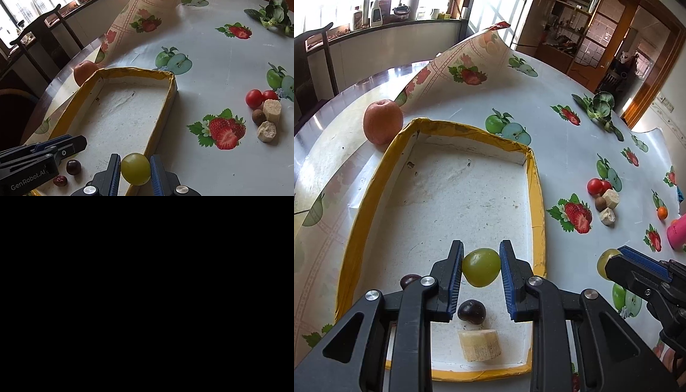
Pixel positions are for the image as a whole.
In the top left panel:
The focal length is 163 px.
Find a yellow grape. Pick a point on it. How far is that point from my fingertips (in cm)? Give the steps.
Where the fingertips would meet: pixel (135, 161), depth ≈ 12.9 cm
Yellow grape: pixel (135, 168), depth ≈ 11.6 cm
Ahead = object depth − fingertip depth = 11.6 − 12.9 = -1.3 cm
Right of the fingertips ≈ 0.0 cm
Down from the fingertips ≈ 0.2 cm
Total distance = √(ahead² + right² + down²) = √((-1.3)² + 0.0² + 0.2²) = 1.3 cm
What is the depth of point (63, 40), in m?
1.070
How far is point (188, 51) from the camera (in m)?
0.334
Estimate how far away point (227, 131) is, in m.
0.222
